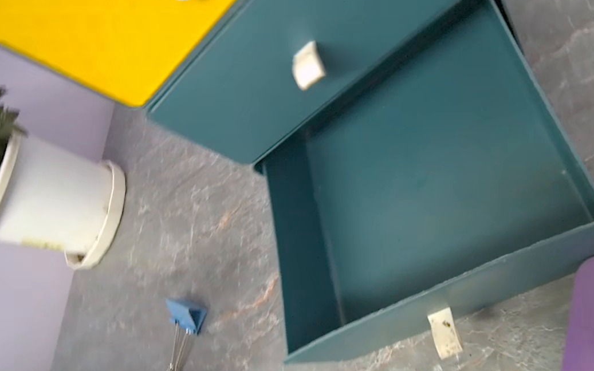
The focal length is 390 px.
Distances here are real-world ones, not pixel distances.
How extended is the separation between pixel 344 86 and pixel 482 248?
12.5 centimetres

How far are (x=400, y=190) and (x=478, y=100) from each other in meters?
0.078

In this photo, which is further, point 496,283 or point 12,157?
point 12,157

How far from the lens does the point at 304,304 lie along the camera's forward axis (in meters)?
0.256

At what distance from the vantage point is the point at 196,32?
0.208m

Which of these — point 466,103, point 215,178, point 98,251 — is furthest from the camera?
point 98,251

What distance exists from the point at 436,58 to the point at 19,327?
691 mm

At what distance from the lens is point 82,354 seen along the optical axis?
0.567m

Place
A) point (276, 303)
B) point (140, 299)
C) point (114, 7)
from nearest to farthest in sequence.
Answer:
1. point (114, 7)
2. point (276, 303)
3. point (140, 299)

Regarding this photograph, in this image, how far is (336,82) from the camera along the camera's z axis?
9.33 inches

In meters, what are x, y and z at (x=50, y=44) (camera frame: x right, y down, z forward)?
(-0.107, -0.057, 0.205)

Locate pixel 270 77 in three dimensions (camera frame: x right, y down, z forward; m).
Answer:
(-0.012, -0.055, 0.231)

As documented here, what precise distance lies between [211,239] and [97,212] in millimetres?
265

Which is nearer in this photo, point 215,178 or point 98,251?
point 215,178

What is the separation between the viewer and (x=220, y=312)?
382mm

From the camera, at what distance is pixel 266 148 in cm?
27.4

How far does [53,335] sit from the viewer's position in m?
0.664

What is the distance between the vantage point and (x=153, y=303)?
475 mm

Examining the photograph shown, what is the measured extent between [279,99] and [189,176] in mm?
292

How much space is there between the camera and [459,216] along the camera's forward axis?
23.7 centimetres

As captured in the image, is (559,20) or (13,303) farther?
(13,303)

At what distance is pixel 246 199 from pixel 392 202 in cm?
17.8

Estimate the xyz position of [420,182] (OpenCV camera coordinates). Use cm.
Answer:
(8.9, -0.2, 26.7)
